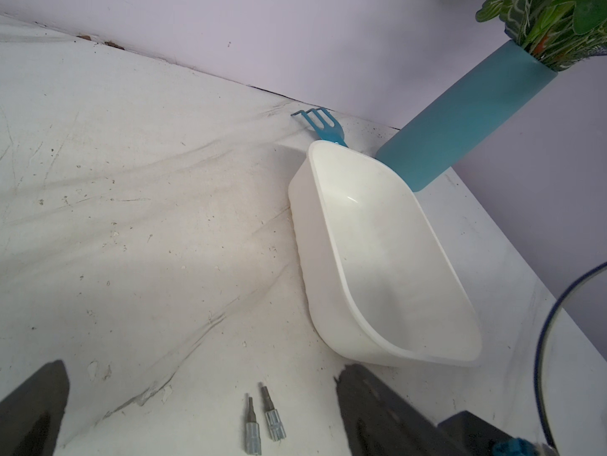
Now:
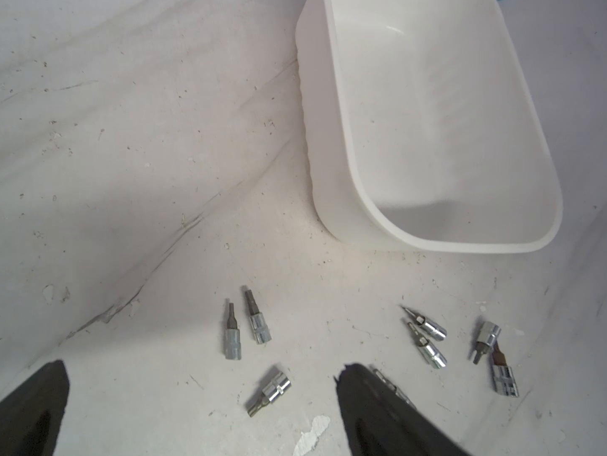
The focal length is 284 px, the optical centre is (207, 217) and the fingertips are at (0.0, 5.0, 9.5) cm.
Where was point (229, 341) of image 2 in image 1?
[250, 434]
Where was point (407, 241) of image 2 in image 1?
[386, 346]
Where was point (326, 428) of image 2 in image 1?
out of view
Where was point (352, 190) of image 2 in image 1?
[344, 301]
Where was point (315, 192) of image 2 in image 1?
[311, 307]
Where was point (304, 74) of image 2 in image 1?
[298, 218]
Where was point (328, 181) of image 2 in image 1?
[322, 296]
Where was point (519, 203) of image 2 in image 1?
[457, 330]
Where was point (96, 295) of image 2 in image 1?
[134, 376]
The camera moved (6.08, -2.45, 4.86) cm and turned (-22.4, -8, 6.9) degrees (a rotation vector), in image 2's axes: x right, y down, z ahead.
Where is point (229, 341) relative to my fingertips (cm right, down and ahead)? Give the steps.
Match in image 1: (250, 434)
Lens distortion: small
With the camera's turn undone = (250, 434) rotated by (22.4, 8, -6.9) degrees = (297, 290)
Shift in x = 297 - 229 = 68 px
Pixels from centre = 297 - 207 = 90 px
Depth = (focal length × move right - pixels from centre × move ahead) / shift = (284 × 6.08 - 90 × 4.86) / 68 = (1726.72 - 437.4) / 68 = 1289.32 / 68 = 19.0 cm
Right of the camera ≈ 1.5 cm
Down from the camera ≈ 7.7 cm
Offset = (right, down, depth) - fingertips = (1.5, 7.7, 19.0) - (0.0, 5.0, 9.5) = (1.5, 2.7, 9.5) cm
Would closing now pinch that exact spot? no
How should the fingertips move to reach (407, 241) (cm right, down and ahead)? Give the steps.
Match in image 1: (386, 346)
Lens distortion: small, but non-square pixels can throw off triangulation
Estimated depth ≈ 16.4 cm
Right of the camera = (x - centre x) × depth / focal length = (407 - 207) × 16.4 / 284 = 11.5 cm
Down from the camera = (y - centre y) × depth / focal length = (241 - 217) × 16.4 / 284 = 1.4 cm
Offset = (right, down, depth) - fingertips = (11.5, 1.4, 16.4) - (0.0, 5.0, 9.5) = (11.5, -3.6, 6.9) cm
Would closing now pinch that exact spot? no
